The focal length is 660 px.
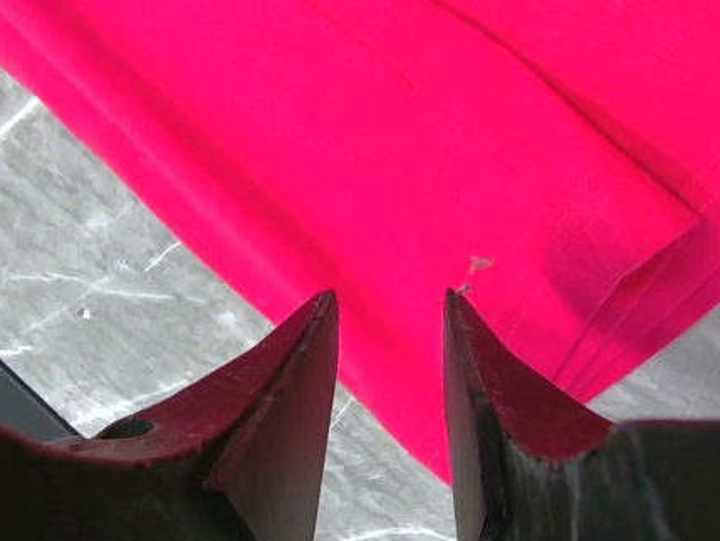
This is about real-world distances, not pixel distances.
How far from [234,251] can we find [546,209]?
4.39 inches

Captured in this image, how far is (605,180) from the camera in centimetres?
17.1

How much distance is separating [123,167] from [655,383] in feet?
0.647

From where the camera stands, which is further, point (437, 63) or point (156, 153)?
point (156, 153)

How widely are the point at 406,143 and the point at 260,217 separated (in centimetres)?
6.0

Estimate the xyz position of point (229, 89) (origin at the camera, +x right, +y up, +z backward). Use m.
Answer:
(-0.042, 0.059, -0.215)

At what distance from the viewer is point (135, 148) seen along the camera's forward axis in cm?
23.9

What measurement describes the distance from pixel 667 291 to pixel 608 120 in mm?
51

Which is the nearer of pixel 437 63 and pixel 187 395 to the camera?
pixel 187 395

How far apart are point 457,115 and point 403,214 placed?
0.119 feet

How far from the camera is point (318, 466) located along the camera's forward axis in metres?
0.132

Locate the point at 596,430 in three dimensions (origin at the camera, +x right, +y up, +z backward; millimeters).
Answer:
(27, -18, -74)

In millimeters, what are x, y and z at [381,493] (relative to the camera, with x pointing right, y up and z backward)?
(9, -87, -264)

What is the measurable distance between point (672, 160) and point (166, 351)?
21.2 cm

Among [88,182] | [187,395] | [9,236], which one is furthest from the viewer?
[9,236]

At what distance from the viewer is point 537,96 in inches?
6.72

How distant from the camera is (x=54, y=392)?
0.335m

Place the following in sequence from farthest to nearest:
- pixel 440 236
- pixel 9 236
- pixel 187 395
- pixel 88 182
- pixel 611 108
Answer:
pixel 9 236 > pixel 88 182 > pixel 440 236 > pixel 611 108 > pixel 187 395

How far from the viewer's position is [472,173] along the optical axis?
0.620 feet

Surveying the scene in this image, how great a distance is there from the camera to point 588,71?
165mm

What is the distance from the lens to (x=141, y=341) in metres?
0.290

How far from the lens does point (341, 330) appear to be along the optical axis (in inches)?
9.00

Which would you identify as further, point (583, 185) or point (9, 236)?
point (9, 236)
